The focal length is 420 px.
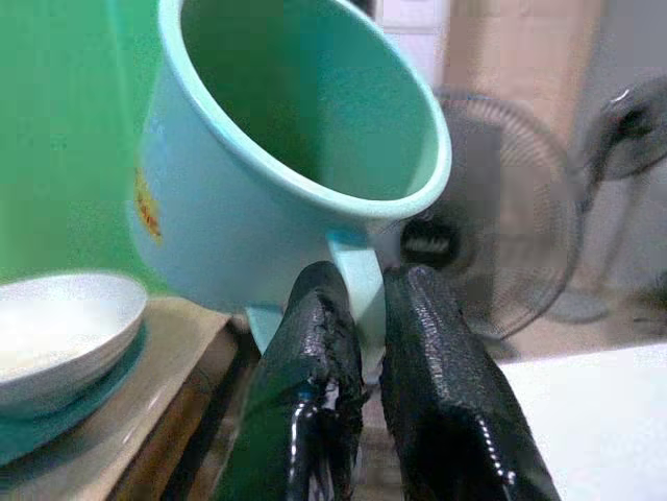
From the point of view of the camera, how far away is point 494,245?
0.640m

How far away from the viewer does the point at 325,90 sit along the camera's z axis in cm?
15.1

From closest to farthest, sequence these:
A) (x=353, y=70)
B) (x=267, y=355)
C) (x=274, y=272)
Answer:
1. (x=267, y=355)
2. (x=274, y=272)
3. (x=353, y=70)

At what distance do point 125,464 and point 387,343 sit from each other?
284 millimetres

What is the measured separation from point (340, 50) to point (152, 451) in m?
0.309

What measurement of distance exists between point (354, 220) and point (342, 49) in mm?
77

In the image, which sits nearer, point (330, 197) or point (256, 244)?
point (330, 197)

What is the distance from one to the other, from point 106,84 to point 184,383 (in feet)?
0.890

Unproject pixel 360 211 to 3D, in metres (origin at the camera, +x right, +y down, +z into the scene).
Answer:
(0.006, -0.007, 0.088)

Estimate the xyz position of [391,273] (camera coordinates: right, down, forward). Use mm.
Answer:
(13, 6, 91)

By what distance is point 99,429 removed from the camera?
0.295 meters

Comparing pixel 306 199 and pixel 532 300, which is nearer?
pixel 306 199

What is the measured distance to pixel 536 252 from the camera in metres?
0.634

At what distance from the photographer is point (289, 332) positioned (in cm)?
7.1

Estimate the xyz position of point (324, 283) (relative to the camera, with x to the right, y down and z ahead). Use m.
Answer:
(-0.002, 0.007, 0.085)

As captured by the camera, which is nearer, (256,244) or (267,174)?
(267,174)

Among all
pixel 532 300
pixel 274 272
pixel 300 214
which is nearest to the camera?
pixel 300 214

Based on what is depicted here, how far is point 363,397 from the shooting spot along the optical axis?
6.9 cm

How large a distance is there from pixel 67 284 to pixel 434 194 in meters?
0.354

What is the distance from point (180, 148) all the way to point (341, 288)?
2.00 inches

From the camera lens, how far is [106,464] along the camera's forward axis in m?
0.276

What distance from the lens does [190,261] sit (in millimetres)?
125

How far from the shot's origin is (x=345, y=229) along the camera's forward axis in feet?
0.309
